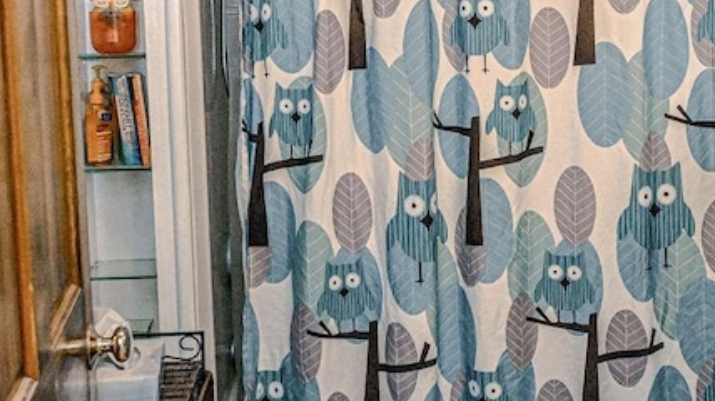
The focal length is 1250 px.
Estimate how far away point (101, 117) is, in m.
2.885
